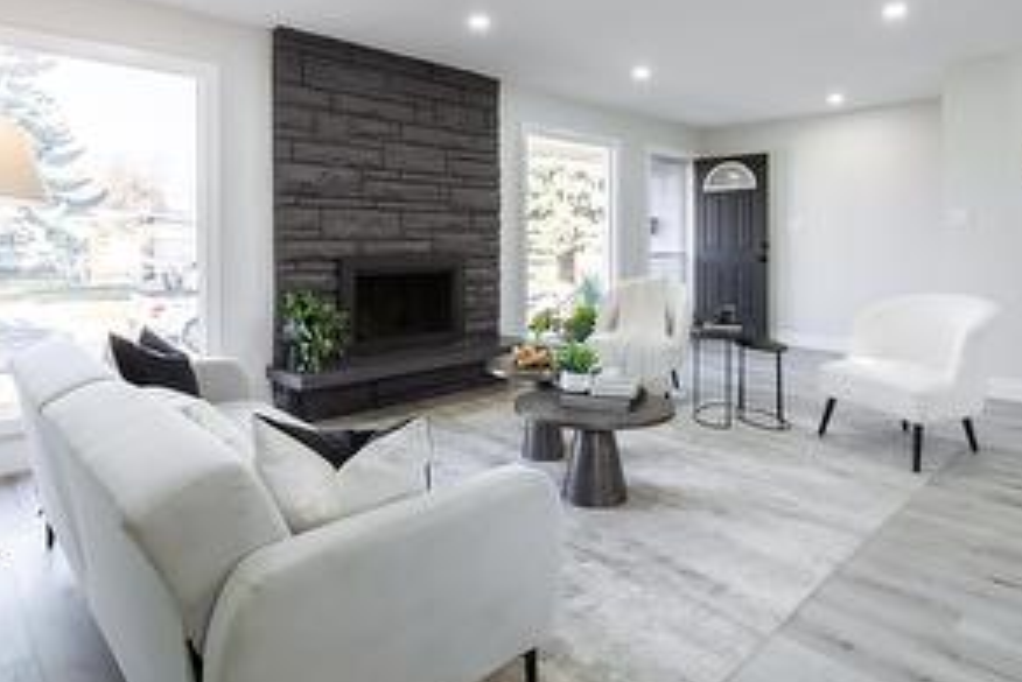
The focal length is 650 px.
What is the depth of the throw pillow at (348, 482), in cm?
136.1
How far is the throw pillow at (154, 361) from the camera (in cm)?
246.7
